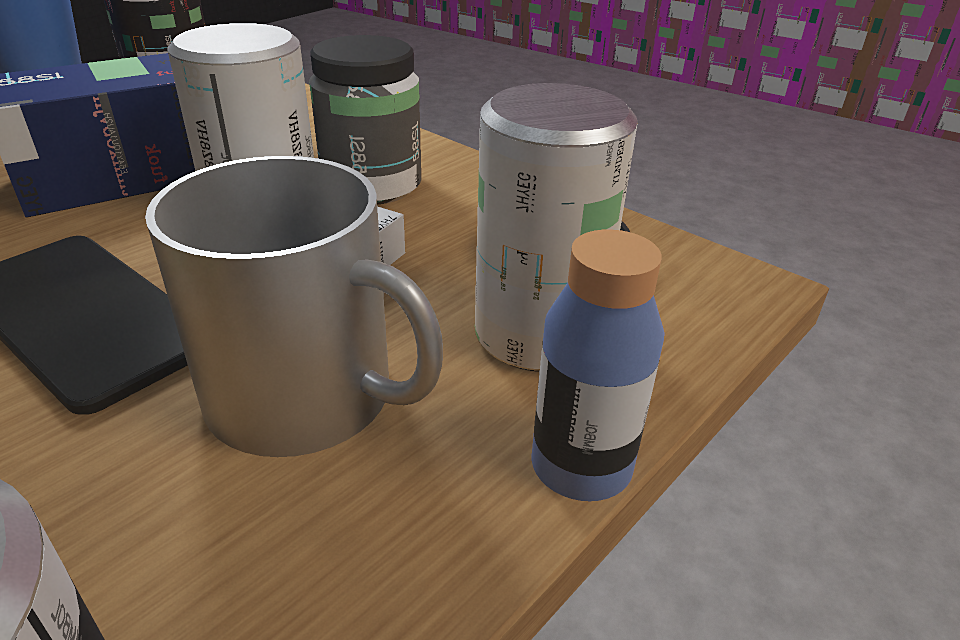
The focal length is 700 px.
> Find the distance between point <868, 199> and the camera.
Approx. 2224 millimeters.
> Point <526, 0> nearer to the lens than the jar at <368, 110>?
Nope.
> Need the farther of the can at <241, 92> and point <113, 527> from the camera.
The can at <241, 92>.
